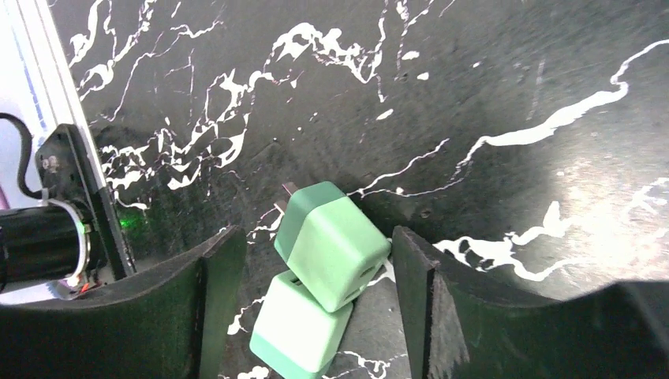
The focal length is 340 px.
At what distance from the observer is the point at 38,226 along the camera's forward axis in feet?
0.85

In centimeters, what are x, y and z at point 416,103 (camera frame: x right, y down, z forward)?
(3.7, -4.1, 15.7)

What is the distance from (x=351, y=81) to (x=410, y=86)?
3.1 cm

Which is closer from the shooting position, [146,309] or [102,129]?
[146,309]

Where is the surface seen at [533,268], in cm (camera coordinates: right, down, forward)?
(8.1, 3.1, 13.9)

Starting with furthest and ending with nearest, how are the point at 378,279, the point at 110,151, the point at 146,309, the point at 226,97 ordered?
the point at 110,151, the point at 226,97, the point at 378,279, the point at 146,309

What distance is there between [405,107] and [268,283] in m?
0.13

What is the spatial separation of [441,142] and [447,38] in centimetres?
4.5

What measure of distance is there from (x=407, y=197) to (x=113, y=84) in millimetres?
251

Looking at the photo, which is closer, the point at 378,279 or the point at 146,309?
the point at 146,309

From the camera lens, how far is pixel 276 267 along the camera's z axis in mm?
202

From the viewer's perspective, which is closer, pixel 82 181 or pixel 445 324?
pixel 445 324

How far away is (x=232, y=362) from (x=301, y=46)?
20.2 centimetres

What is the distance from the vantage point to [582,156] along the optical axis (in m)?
0.13

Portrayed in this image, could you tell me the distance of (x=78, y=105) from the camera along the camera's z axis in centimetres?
29.5

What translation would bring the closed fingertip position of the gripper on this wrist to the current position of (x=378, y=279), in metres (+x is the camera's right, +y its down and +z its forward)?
(0.030, 0.026, 0.023)

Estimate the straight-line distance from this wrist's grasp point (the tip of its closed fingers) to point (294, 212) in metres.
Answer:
0.01

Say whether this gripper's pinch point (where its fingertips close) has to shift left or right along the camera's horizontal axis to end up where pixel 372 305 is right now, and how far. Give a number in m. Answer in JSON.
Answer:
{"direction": "right", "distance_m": 0.027}

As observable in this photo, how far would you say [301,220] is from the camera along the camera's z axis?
150 mm

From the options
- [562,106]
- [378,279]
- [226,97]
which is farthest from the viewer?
[226,97]

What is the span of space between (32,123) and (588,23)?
1.474 feet

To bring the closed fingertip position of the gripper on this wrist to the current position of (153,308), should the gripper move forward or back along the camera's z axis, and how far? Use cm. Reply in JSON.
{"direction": "back", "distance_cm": 7.7}

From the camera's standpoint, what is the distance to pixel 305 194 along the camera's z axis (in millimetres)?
153

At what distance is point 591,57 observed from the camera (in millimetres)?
126

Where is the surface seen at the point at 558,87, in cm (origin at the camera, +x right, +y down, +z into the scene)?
(8.6, -4.1, 13.1)

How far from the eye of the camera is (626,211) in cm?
12.4

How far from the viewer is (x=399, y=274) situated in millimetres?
130
